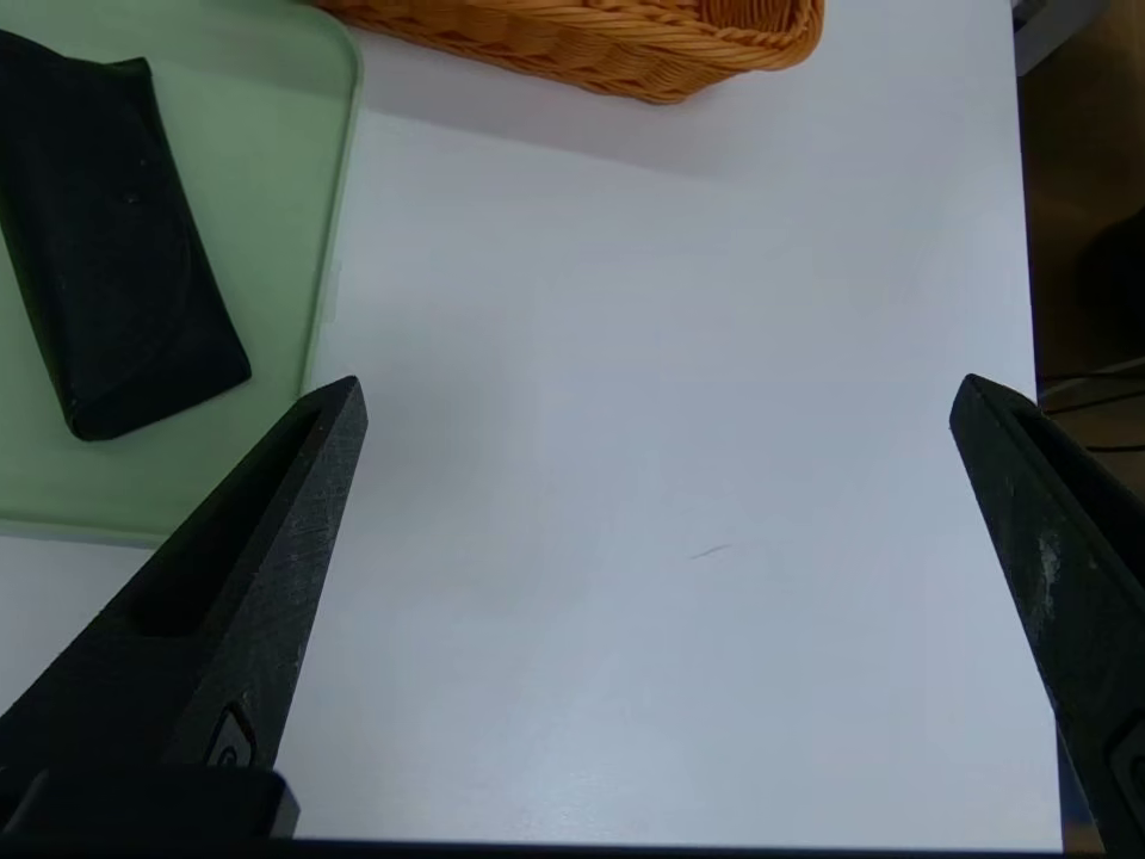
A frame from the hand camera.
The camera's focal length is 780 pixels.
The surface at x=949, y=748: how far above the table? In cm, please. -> 0.0 cm
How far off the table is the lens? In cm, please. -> 36.4 cm
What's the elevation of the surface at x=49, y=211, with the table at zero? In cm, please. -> 3.9 cm
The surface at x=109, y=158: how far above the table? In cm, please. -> 3.3 cm
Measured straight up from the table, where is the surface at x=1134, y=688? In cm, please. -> 29.9 cm
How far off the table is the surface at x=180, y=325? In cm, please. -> 3.0 cm
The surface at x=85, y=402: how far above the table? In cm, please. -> 3.8 cm
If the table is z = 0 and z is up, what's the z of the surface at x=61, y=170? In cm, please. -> 3.8 cm
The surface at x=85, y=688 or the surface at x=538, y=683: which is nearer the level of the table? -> The surface at x=538, y=683
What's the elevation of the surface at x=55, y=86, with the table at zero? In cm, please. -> 3.6 cm
